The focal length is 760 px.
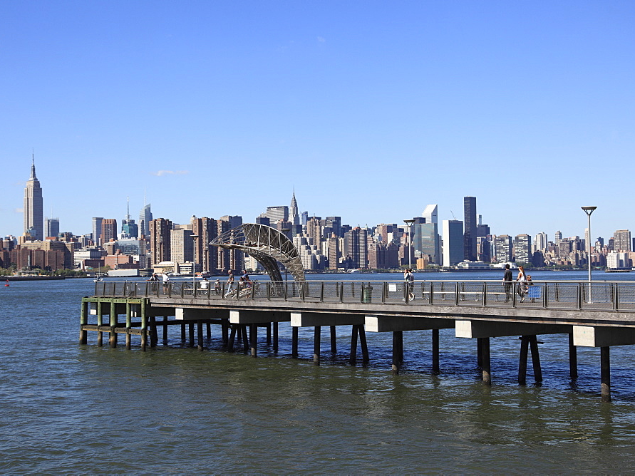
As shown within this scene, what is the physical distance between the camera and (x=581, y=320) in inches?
1028

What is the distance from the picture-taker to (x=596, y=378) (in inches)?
1377

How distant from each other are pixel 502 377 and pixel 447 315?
7.20 metres

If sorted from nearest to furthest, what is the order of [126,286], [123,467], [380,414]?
[123,467], [380,414], [126,286]

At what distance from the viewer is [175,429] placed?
25.4m

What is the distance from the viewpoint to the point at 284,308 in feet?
120

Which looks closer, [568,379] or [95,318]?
[568,379]

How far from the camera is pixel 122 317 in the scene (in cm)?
6801

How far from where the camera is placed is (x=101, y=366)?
39.7 m

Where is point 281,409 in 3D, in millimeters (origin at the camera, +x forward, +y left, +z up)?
(28152, 1356, -6393)

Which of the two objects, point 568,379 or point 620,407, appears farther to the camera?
point 568,379

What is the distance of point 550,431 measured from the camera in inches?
962

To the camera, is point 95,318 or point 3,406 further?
point 95,318

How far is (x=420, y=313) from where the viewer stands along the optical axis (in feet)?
103

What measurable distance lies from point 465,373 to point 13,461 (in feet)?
71.6

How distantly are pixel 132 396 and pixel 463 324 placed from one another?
1387cm

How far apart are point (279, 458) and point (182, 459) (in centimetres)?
285

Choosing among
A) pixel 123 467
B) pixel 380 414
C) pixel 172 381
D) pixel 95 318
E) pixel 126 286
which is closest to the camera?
pixel 123 467

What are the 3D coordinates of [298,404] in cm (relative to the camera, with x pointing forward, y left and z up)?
(2899, 71, -639)

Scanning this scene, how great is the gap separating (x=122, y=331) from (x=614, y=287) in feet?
98.9

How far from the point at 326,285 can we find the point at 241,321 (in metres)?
5.09

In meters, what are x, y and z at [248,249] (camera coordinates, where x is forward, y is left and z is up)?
(51.33, 4.70, -0.76)

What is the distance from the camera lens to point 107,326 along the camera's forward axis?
48178 millimetres
